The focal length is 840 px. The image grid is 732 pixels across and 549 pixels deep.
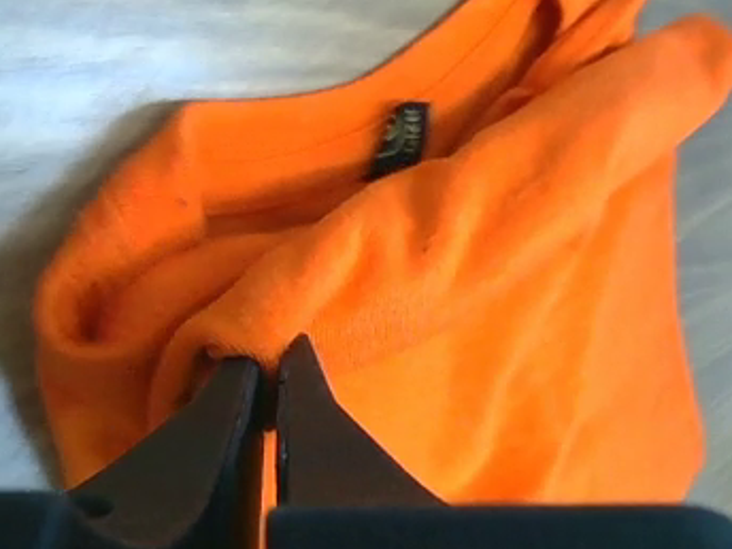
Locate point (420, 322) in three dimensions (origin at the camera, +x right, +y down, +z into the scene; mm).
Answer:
(11, 10, 181)

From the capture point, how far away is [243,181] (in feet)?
0.578

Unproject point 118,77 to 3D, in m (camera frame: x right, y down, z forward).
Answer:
(-0.047, -0.037, 0.154)

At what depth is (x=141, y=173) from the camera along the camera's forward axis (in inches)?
6.12

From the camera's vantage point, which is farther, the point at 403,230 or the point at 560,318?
the point at 560,318

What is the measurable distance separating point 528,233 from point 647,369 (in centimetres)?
13.7

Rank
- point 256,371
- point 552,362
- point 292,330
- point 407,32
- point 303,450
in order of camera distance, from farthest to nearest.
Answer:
1. point 552,362
2. point 407,32
3. point 292,330
4. point 256,371
5. point 303,450

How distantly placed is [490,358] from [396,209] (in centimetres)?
6.0

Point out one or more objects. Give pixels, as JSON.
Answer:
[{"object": "orange cloth", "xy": [516, 298]}]

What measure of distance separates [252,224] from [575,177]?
81 mm

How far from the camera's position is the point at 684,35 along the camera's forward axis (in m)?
0.249

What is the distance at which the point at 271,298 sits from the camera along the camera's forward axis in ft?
0.479

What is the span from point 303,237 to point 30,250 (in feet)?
0.169

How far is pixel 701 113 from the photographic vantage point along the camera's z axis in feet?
0.802

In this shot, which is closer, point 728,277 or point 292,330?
point 292,330

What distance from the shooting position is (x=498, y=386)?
0.752 feet

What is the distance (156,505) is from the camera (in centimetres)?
7.4

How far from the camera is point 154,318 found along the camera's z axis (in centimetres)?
15.1
